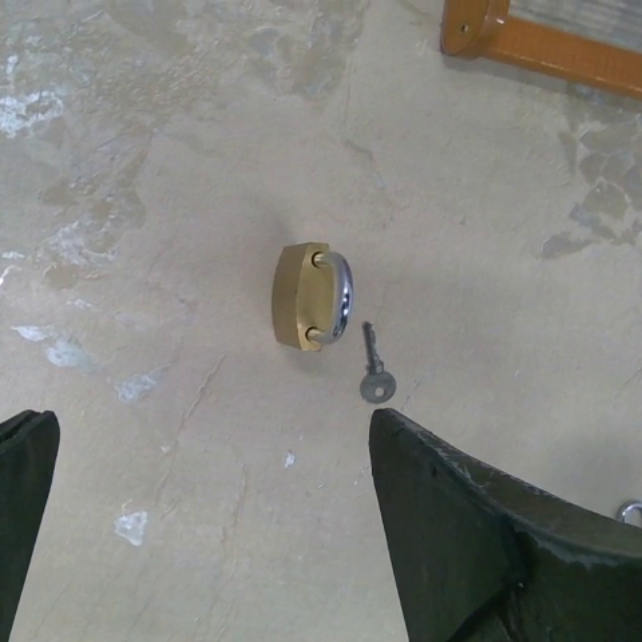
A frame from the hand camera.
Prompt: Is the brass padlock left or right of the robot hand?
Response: Right.

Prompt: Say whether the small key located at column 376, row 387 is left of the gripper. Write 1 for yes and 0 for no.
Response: 0

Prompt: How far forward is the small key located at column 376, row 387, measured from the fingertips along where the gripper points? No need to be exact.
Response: About 10 cm.

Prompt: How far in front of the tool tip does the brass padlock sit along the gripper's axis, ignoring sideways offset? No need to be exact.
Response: About 10 cm.

